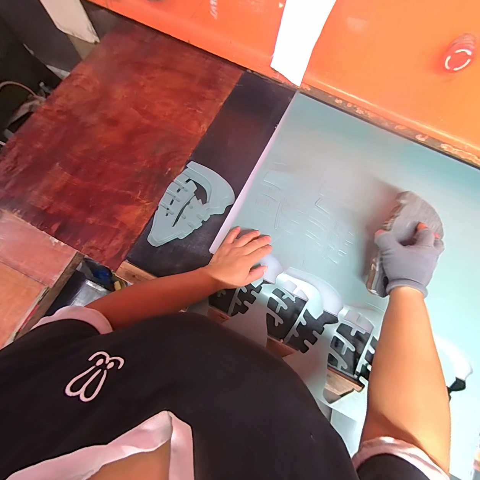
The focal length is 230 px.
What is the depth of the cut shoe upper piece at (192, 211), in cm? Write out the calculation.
Endpoints: (217, 173), (153, 246)
True span ≈ 21.9 cm
Span in the image = sqrt((217 - 153)^2 + (246 - 173)^2) = 97 px
Distance = focal length * true span / span in the image = 230 * 21.9 / 97 = 51.9 cm
